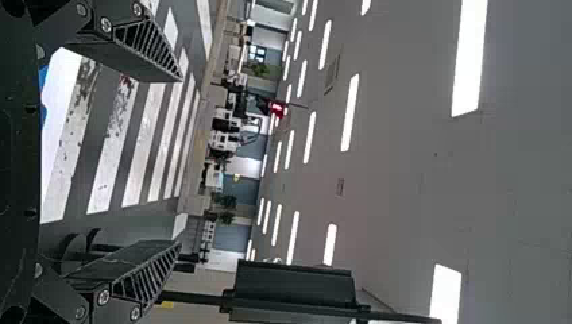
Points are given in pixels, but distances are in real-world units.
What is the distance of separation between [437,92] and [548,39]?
91.3 cm

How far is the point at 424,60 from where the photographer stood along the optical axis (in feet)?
9.37

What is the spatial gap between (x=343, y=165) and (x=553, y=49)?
2960 millimetres

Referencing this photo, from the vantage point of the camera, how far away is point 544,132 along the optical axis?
5.241 feet

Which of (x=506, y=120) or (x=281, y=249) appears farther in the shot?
(x=281, y=249)

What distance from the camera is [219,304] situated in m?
1.44

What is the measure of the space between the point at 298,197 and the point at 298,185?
339mm

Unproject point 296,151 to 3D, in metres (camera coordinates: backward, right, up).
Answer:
(-7.836, 0.250, 0.230)

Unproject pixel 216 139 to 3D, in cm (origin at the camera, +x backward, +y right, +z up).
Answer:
(-911.5, -218.9, 64.8)

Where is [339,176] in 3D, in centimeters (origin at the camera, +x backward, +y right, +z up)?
(-451.2, 80.9, -24.2)

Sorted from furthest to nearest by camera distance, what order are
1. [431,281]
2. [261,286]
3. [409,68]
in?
1. [409,68]
2. [431,281]
3. [261,286]

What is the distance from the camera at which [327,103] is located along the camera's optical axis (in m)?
5.83

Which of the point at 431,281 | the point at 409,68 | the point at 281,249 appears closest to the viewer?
the point at 431,281

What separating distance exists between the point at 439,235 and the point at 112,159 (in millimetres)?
2721

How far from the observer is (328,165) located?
5.08 meters

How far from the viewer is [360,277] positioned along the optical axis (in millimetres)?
3268

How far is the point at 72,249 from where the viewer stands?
2.00m

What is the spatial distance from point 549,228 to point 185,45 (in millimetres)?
4461

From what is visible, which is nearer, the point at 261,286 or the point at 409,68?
the point at 261,286

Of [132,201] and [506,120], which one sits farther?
[132,201]

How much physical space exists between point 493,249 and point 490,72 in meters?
1.21

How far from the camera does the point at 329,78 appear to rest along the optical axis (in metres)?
6.01

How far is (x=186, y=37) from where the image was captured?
424.0 centimetres
